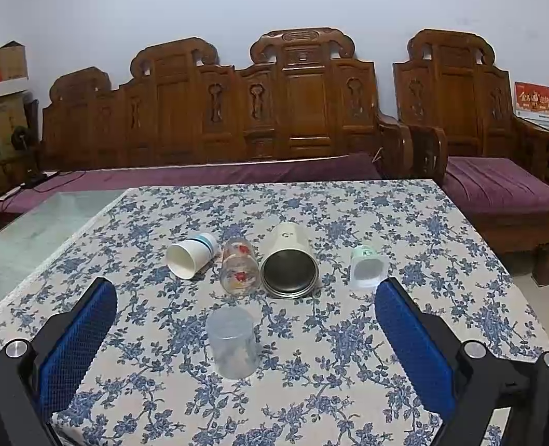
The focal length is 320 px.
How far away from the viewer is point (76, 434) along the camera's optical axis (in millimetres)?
269

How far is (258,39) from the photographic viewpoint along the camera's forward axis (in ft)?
4.712

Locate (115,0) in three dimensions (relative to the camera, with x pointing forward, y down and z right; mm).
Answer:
(1383, -1316, -924)

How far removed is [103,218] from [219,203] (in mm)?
341

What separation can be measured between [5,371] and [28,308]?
1.949 feet

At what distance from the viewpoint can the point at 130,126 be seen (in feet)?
5.383

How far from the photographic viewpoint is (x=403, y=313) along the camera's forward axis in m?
0.098

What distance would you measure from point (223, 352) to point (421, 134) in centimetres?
100.6

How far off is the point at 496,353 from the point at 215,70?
1637mm

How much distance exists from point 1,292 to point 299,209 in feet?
2.452

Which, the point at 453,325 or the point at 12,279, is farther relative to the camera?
the point at 12,279

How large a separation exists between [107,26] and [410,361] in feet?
6.912

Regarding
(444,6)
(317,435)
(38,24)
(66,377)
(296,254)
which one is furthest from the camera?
(38,24)

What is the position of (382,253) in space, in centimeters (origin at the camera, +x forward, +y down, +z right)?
(59.7, 6.1, 21.1)

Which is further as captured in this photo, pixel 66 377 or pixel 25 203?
pixel 25 203

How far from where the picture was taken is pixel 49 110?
5.515 ft

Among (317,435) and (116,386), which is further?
(116,386)

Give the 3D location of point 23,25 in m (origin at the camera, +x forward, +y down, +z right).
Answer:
(1.465, -1.436, -1.842)

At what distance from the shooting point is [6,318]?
0.432 metres

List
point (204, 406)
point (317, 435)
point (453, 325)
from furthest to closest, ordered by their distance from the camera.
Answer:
point (453, 325) > point (204, 406) > point (317, 435)

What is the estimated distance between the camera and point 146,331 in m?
0.448

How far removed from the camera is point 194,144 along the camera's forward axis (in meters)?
1.610

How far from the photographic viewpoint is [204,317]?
0.476m
